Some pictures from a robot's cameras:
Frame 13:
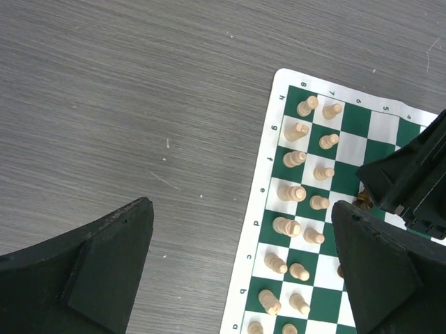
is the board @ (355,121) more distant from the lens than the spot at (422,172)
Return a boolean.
true

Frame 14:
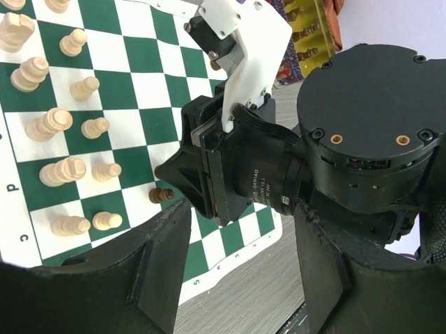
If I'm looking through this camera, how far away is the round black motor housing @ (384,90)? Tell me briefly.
It's roughly 4.2 inches from the lens.

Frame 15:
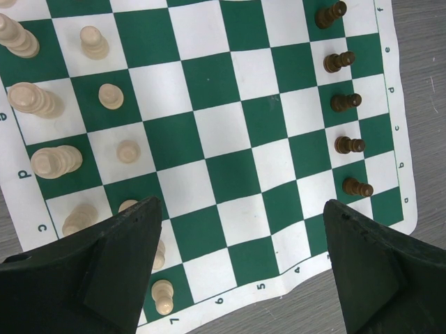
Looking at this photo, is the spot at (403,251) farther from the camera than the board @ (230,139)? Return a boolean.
false

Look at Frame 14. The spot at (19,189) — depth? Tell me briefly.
Somewhere near 9.0 inches.

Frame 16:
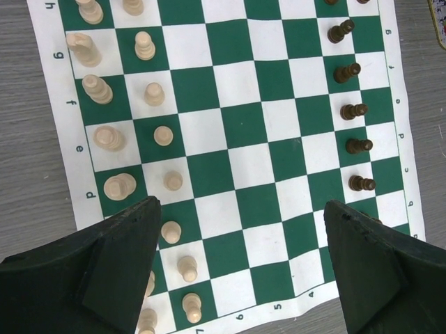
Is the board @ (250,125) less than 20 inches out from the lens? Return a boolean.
true

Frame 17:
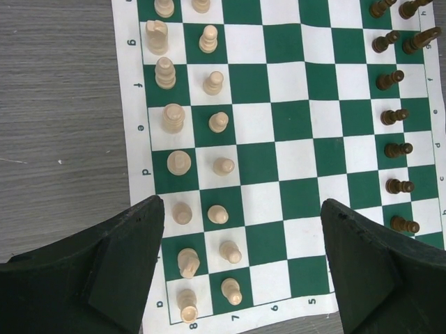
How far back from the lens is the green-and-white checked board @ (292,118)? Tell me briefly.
11.1 inches.

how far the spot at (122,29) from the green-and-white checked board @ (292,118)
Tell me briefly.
Somewhere around 6.6 inches.

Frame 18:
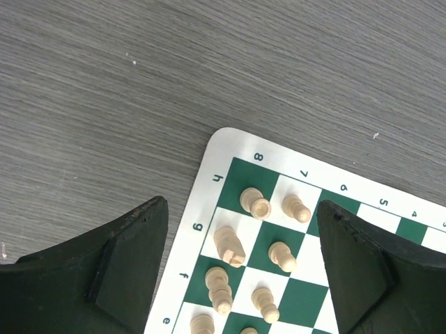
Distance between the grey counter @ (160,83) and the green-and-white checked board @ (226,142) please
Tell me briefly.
That's roughly 2.3 inches.

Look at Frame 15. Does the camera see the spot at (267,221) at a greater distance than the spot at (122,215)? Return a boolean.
true

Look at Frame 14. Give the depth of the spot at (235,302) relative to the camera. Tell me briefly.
About 14.6 inches.

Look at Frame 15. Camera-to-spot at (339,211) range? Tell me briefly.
It's about 4.7 inches away.

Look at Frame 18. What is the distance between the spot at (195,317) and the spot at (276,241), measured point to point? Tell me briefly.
Estimated: 3.2 inches.

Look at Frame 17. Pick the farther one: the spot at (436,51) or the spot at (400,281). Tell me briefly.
Looks like the spot at (436,51).

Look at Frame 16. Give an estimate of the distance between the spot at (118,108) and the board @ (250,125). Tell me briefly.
Around 4.4 inches, point to point.

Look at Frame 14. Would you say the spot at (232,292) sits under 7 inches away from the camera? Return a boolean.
false

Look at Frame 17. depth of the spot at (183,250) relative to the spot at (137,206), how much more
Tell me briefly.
by 5.0 inches

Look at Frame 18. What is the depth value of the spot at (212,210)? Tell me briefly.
Maybe 8.5 inches.

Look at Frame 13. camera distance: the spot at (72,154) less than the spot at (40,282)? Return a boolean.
false

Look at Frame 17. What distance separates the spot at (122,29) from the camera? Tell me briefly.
Close to 10.2 inches.

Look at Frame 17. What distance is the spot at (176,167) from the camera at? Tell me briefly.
I'd estimate 8.3 inches.

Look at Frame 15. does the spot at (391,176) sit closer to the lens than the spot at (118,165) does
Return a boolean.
false

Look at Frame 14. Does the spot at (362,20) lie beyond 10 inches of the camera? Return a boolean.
true

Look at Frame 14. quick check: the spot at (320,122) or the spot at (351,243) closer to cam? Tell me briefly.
That's the spot at (351,243).

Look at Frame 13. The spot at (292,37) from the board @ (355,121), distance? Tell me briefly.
Roughly 5.0 inches.

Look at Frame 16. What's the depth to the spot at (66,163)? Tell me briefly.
9.6 inches or so.

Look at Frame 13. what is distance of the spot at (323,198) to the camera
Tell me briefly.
Somewhere near 12.7 inches.

